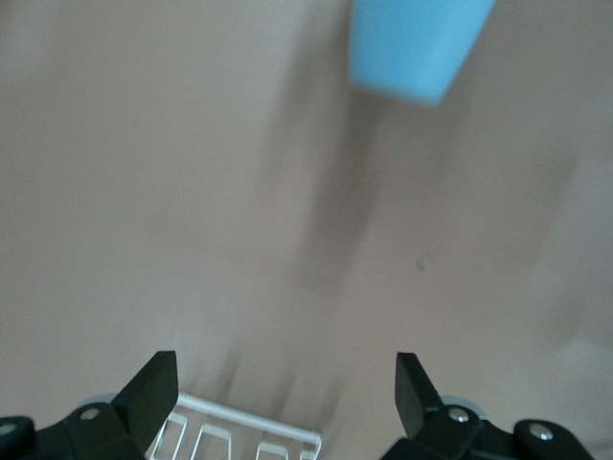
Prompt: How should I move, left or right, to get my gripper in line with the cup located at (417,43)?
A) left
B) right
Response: B)

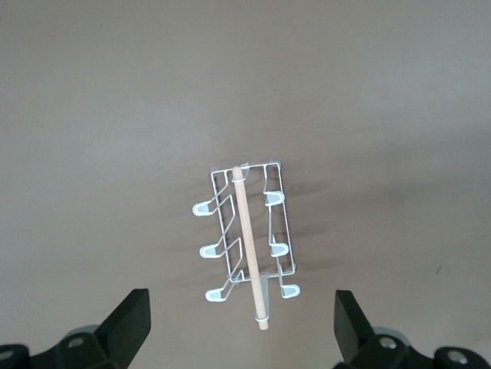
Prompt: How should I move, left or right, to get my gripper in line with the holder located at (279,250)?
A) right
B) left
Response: A)

